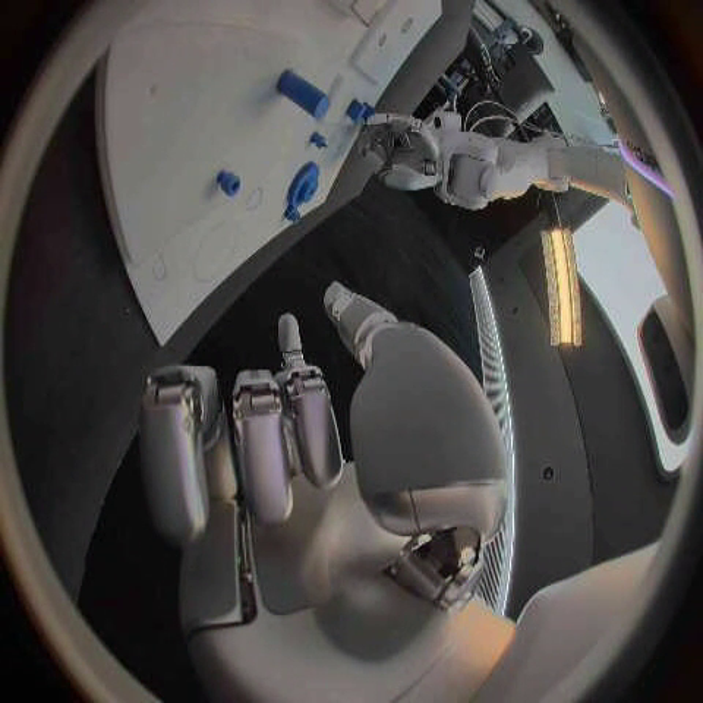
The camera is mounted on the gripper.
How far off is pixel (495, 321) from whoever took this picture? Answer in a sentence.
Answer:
Pixel (495, 321) is at a depth of 204.9 cm.
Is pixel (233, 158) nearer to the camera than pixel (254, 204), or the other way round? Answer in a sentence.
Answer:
For pixel (254, 204) versus pixel (233, 158), closer to the camera is pixel (233, 158).
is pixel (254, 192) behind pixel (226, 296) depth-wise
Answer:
no
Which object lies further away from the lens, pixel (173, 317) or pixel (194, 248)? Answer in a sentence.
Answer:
Comparing pixel (173, 317) with pixel (194, 248), the object at greater depth is pixel (173, 317).
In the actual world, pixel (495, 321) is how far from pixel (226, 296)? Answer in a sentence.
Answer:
A straight line from pixel (495, 321) to pixel (226, 296) would be 271.1 cm long.
